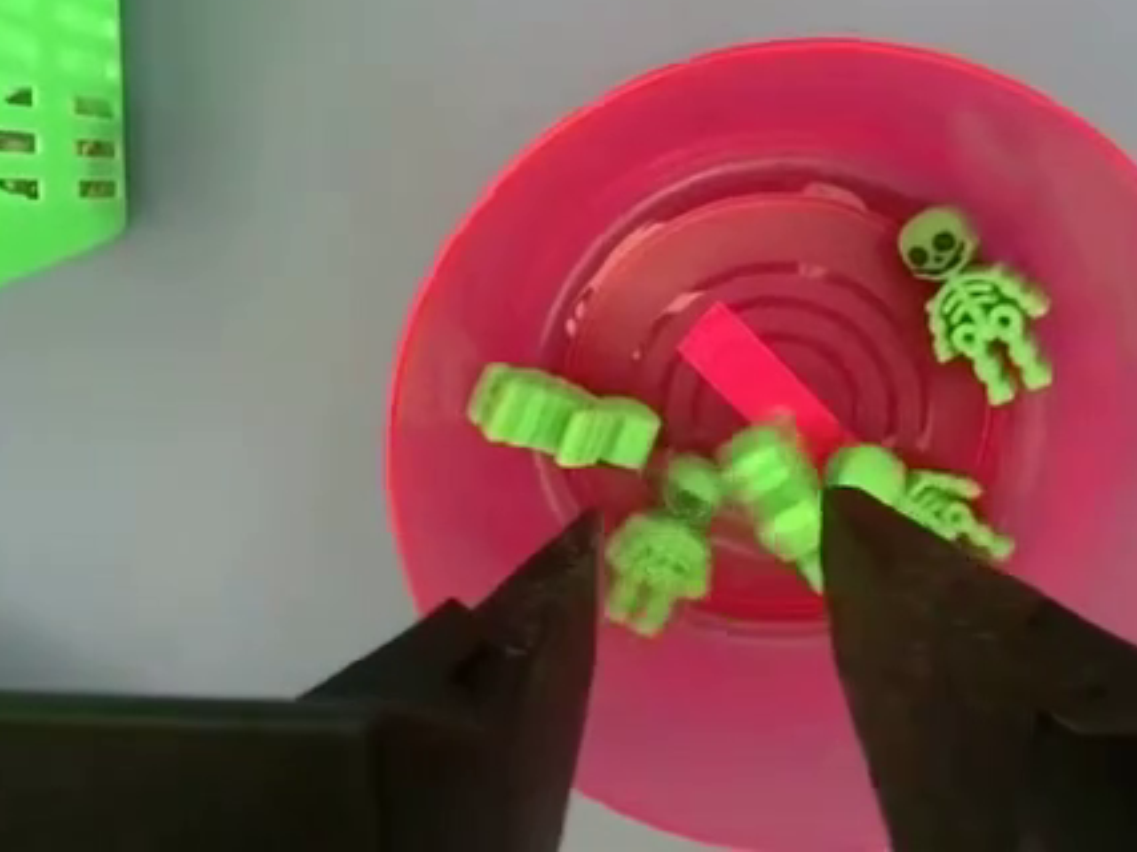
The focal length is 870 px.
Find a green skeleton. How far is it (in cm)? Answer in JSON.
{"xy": [986, 304], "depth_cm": 13.8}
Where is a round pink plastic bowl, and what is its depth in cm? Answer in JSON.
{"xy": [725, 187], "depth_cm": 15.0}
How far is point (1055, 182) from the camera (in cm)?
11.8
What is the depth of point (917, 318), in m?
0.15
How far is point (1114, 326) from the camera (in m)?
0.13
